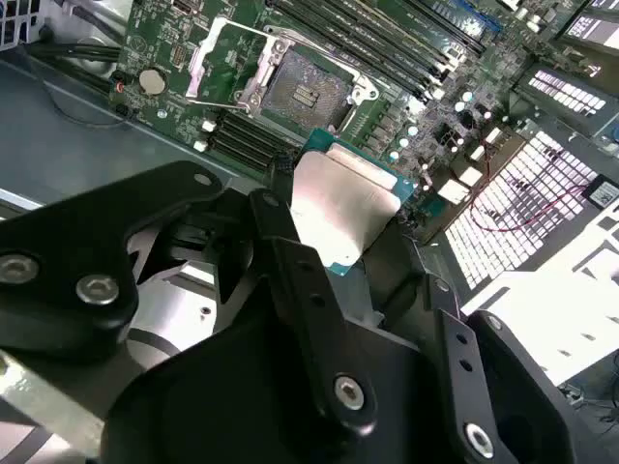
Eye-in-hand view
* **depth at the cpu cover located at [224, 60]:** 30 cm
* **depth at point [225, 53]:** 30 cm
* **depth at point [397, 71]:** 30 cm
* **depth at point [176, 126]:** 33 cm
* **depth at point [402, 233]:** 14 cm
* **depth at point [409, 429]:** 7 cm
